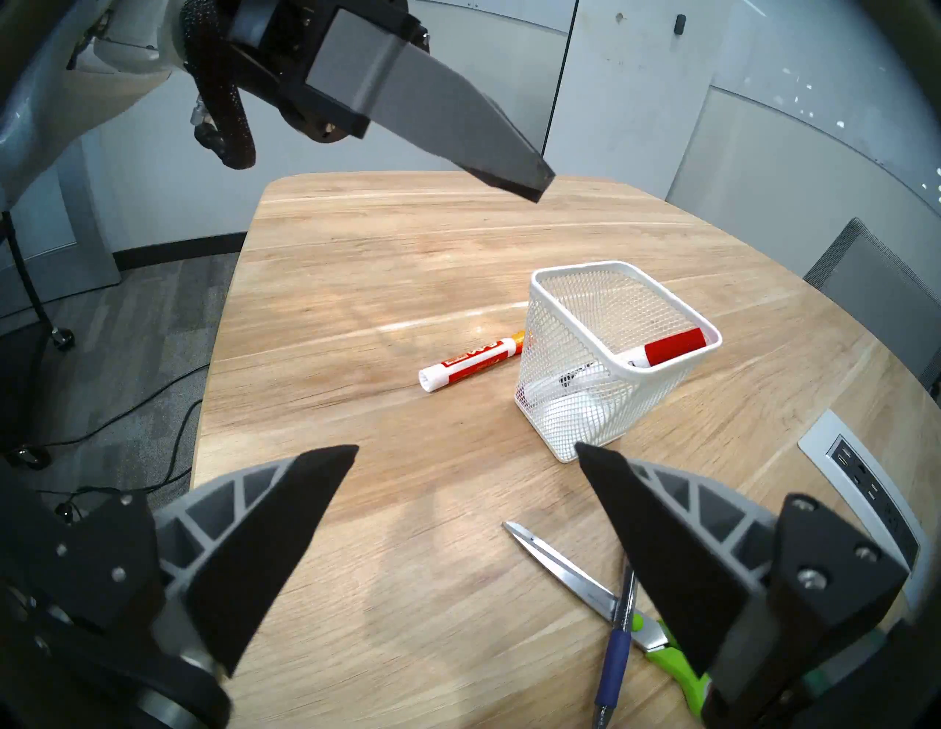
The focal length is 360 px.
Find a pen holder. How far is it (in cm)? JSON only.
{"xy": [579, 391], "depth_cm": 20.4}
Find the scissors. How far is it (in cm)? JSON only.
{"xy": [651, 636], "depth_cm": 16.5}
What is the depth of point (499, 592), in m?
0.184
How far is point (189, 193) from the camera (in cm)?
151.9
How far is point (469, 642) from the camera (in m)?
0.163
